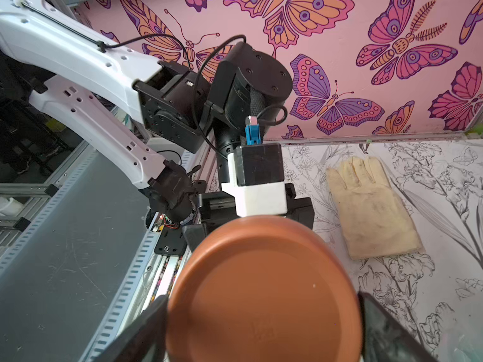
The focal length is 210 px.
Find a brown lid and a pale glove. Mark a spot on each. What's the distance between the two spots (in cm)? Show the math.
Brown lid: at (264, 305), depth ≈ 8.2 cm
Pale glove: at (372, 207), depth ≈ 46.1 cm
Offset in the image plane ≈ 23.7 cm
Depth offset = 46.1 − 8.2 = 37.9 cm
Straight-line distance = √(offset in the image plane² + depth offset²) = √(23.7² + 37.9²) = 44.7 cm
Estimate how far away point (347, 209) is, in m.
0.47
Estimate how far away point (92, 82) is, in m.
0.25
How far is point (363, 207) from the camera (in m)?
0.47
